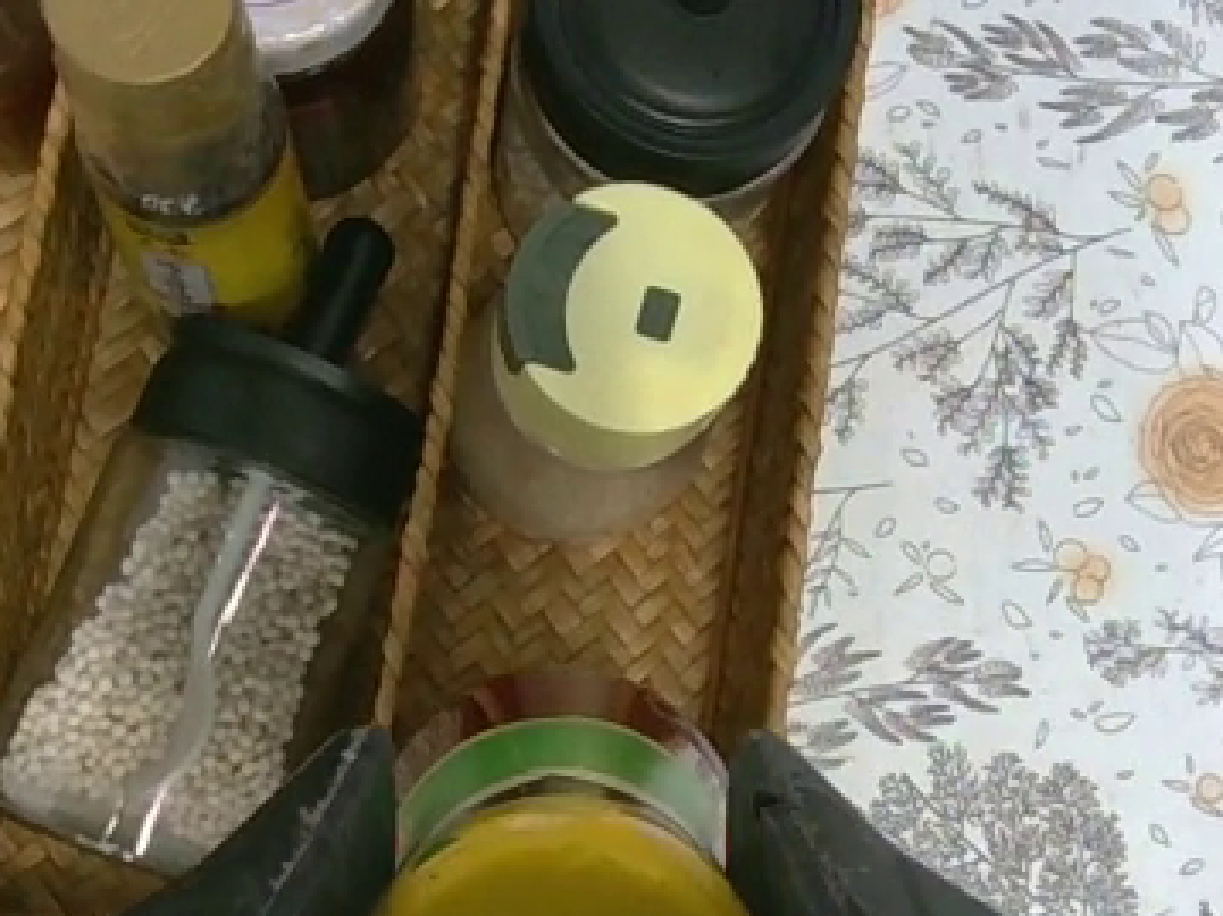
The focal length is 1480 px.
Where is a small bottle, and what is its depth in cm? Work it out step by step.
Pixel: (621, 328)
Endpoints: (487, 304), (711, 420)
Apparent span = √((711 − 487)² + (420 − 304)²) = 252 px
Actual span ≈ 4.6 cm
Depth = focal length × actual span ÷ apparent span = 1480 × 4.6 ÷ 252 = 27.0 cm
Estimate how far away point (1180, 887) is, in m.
0.385
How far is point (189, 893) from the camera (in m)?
0.100
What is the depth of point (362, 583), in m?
0.323
